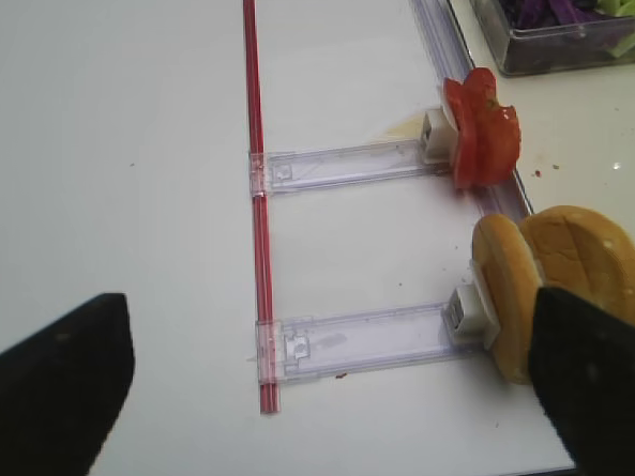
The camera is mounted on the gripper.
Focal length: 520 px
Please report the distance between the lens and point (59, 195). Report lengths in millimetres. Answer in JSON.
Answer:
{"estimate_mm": 412}
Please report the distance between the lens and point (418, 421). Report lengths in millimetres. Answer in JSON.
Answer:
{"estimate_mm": 312}
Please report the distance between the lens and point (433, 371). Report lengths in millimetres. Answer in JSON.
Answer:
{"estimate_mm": 326}
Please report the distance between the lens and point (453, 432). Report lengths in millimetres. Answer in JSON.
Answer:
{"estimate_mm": 309}
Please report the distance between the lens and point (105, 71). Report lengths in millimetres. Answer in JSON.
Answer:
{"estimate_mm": 478}
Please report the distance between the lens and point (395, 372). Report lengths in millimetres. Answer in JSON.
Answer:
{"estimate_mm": 327}
